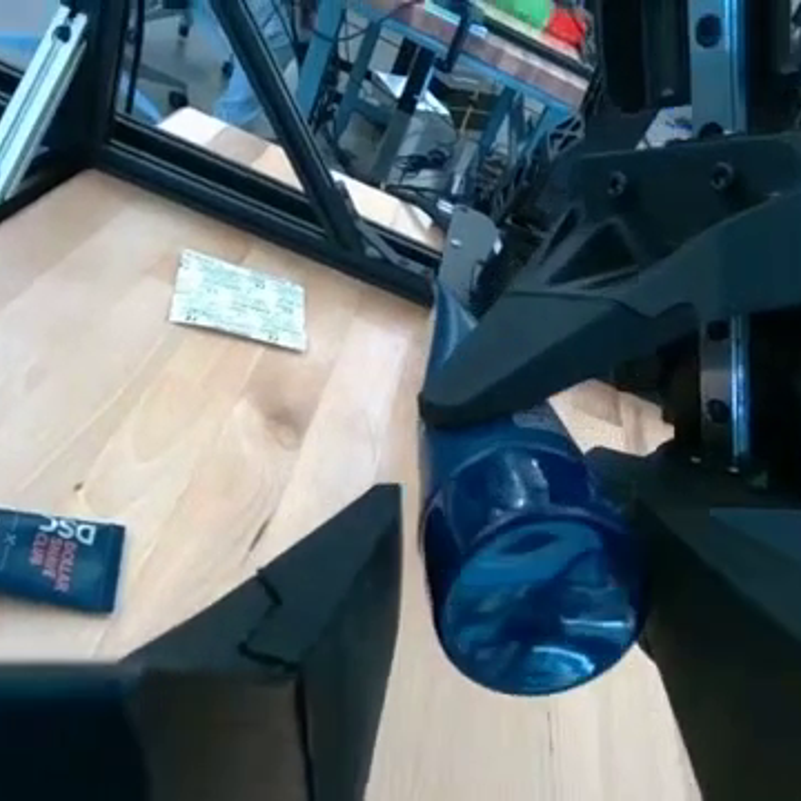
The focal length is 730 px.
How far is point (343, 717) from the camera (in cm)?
7.2
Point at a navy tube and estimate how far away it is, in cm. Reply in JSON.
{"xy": [528, 544], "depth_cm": 8.7}
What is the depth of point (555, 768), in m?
0.336
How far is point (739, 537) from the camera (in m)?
0.087
